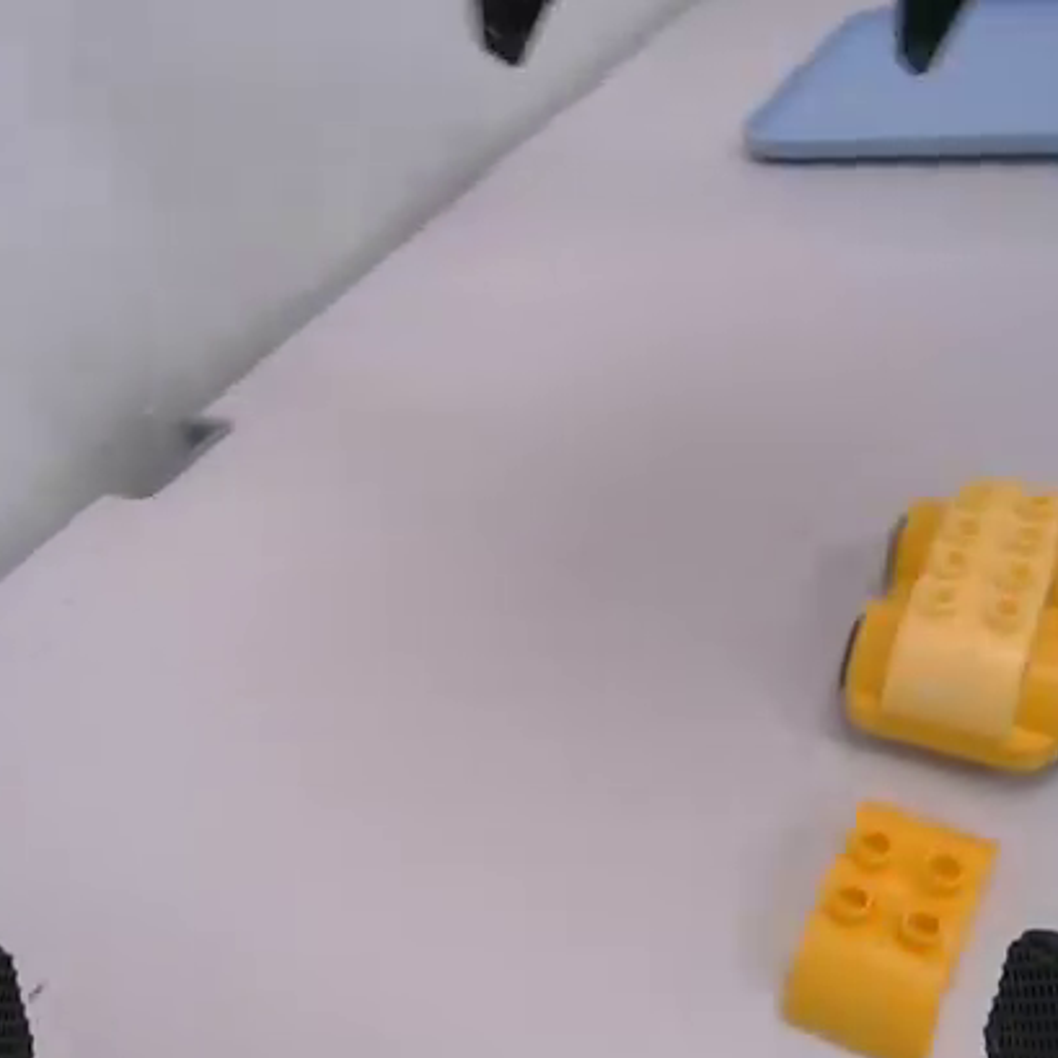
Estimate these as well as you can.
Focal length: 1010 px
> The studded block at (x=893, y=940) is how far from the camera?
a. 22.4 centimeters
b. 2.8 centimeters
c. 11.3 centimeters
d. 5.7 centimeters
a
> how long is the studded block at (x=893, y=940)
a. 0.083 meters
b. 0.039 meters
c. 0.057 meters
c
